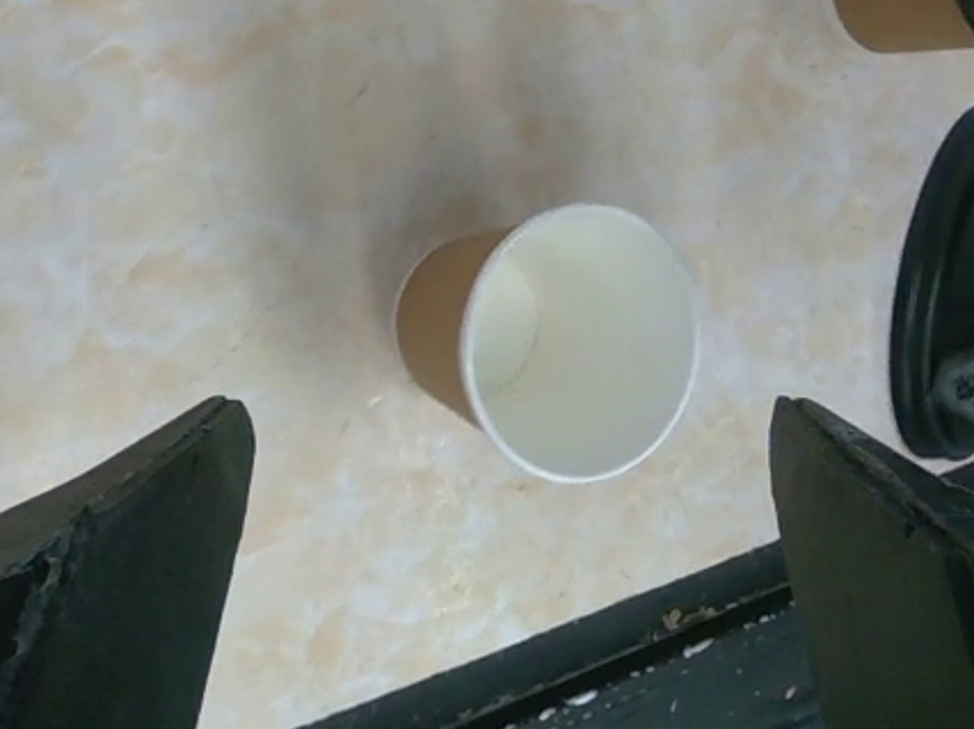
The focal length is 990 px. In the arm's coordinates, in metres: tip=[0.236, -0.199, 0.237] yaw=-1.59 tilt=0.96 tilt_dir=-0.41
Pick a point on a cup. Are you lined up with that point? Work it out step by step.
Cup: pixel (549, 330)
Spot straight below the gripper: (204, 349)
Error right in the picture ~ 0.132 m
Error up in the picture ~ 0.005 m
Picture right, in the arm's axes = (cos(yaw), sin(yaw)) = (cos(-1.59), sin(-1.59)) = (-0.019, -1.000)
Picture up, in the arm's axes = (-sin(yaw), cos(yaw)) = (1.000, -0.019)
Move = error right * picture right + error up * picture up = 0.132 * (-0.019, -1.000) + 0.005 * (1.000, -0.019) = (0.002, -0.132) m
Goal = tip + move = (0.236, -0.199) + (0.002, -0.132) = (0.238, -0.331) m
Distance to move = sqrt(0.002**2 + (-0.132)**2) = 0.132 m
Lined up (within 0.02 m)? 0.132 >= 0.02, so no
